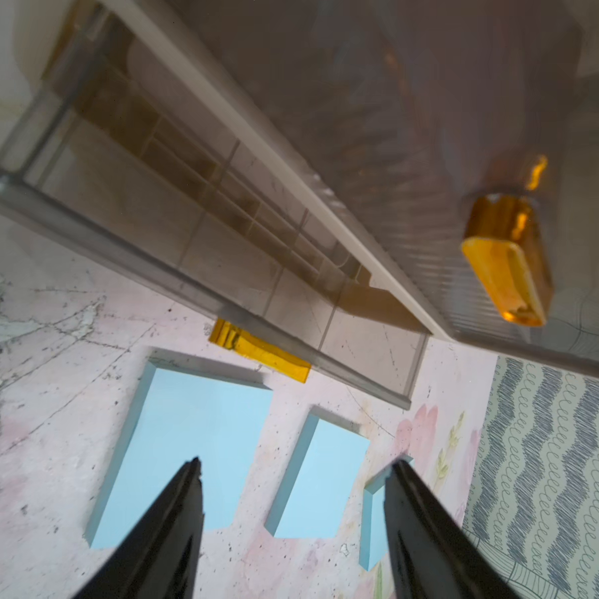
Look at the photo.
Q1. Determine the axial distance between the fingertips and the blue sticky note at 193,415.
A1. 62 millimetres.

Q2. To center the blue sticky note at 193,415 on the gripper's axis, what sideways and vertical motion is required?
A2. 51 millimetres left, then 40 millimetres down.

